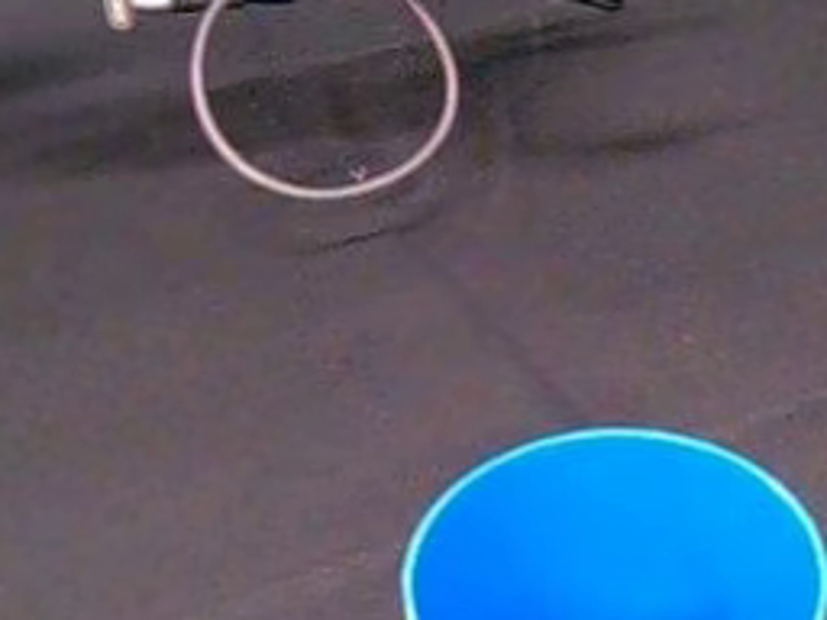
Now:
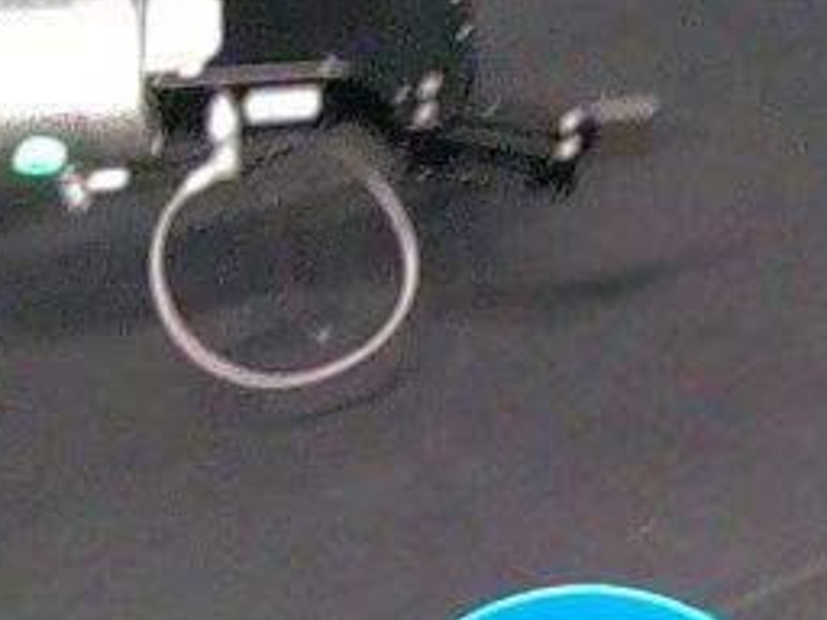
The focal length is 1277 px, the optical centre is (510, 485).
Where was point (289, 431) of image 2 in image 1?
[321, 256]
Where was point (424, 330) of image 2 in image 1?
[462, 173]
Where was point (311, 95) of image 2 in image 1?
out of view
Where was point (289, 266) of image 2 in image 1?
[327, 117]
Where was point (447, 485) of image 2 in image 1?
[479, 304]
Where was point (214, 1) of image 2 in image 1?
out of view
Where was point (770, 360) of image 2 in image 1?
[811, 205]
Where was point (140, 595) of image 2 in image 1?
[165, 392]
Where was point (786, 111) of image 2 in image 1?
out of view
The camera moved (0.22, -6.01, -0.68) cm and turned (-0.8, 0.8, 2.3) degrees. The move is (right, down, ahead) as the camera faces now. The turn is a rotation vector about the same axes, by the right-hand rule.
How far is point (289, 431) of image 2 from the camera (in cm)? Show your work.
Match in image 1: (321, 256)
Lens distortion: small
With the camera's turn undone = (321, 256) rotated by (0.8, -0.8, -2.3) degrees = (293, 245)
Parallax in y = 245 - 431 = -186 px
Pixels from centre = 245 - 485 = -240 px
Depth = (focal length · move down - pixels from centre · move ahead) / parallax = (1277 · (-6.01) - (-240) · (-0.68)) / (-186) = (-7674.77 - 163.2) / (-186) = -7837.97 / (-186) = 42.1 cm
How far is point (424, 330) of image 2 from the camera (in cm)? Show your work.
Match in image 1: (462, 173)
Lens distortion: small
With the camera's turn undone = (462, 173) rotated by (0.8, -0.8, -2.3) degrees = (431, 156)
Parallax in y = 156 - 330 = -174 px
Pixels from centre = 156 - 485 = -329 px
Depth = (focal length · move down - pixels from centre · move ahead) / parallax = (1277 · (-6.01) - (-329) · (-0.68)) / (-174) = (-7674.77 - 223.72) / (-174) = -7898.49 / (-174) = 45.4 cm
